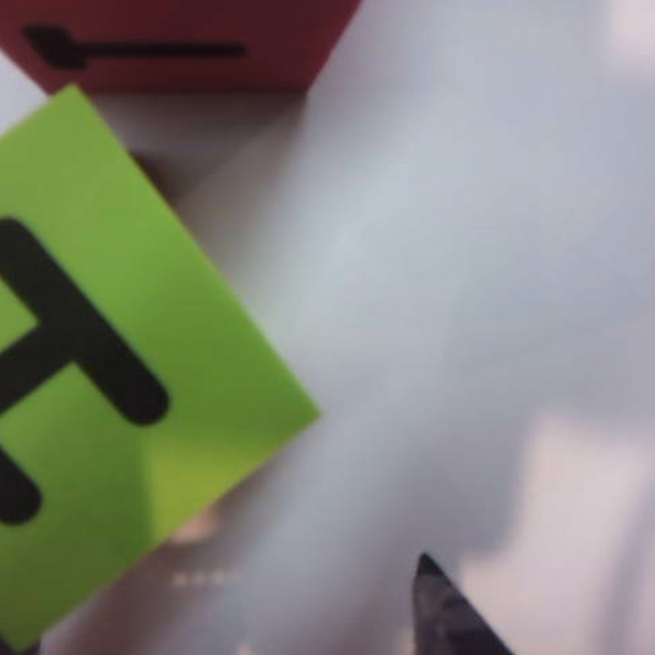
Question: If this photo were flipped upside down, would the green block seen at (116, 476) appear below the red block seen at (94, 44)?
Answer: No.

Question: If the red block seen at (94, 44) were pushed sideways toward the image's middle, would it go right or left?
Answer: Right.

Question: If you pan a magnifier upward starting at the photo's bottom edge, which of the green block seen at (116, 476) or the red block seen at (94, 44) does it pass over first?
Answer: The green block.

Question: I want a half-size crop that excludes the green block seen at (116, 476). Which half do I discard, right or left?
Answer: Left.

